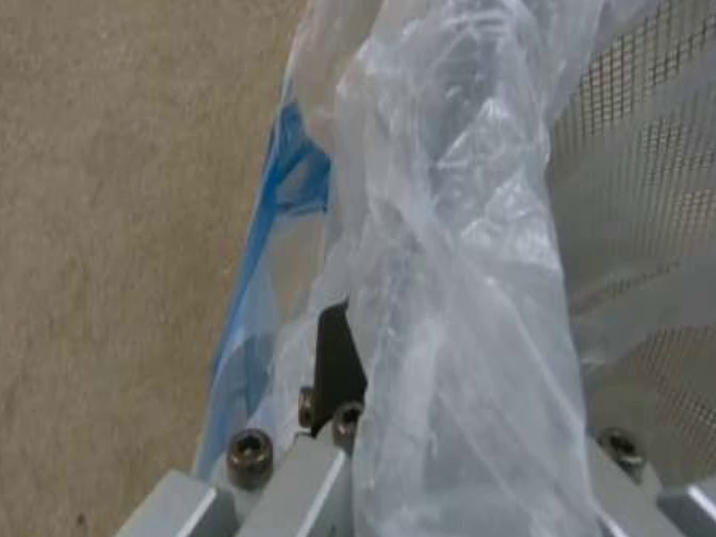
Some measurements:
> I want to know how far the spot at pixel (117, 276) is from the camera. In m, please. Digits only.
0.439
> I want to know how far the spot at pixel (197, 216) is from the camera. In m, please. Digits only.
0.462
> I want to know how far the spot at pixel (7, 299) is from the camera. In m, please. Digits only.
0.420
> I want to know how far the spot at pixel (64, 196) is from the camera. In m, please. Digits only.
0.448
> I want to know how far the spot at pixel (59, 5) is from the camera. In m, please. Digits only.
0.491
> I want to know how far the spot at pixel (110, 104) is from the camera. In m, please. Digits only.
0.474
